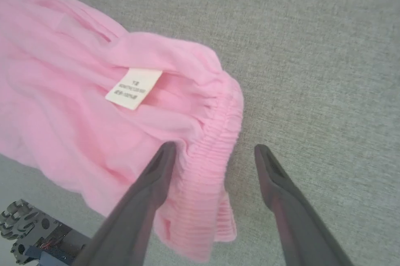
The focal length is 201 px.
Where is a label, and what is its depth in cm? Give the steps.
Location: (133, 88)
Opposite edges: (118, 104), (148, 69)
Span in the image = sqrt((148 - 118)^2 + (104 - 69)^2) = 46 px
True span ≈ 3.1 cm
Depth = focal length * true span / span in the image = 201 * 3.1 / 46 = 13.5 cm
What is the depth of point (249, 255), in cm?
14.7
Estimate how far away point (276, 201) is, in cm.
8.0
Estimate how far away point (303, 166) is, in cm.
13.1
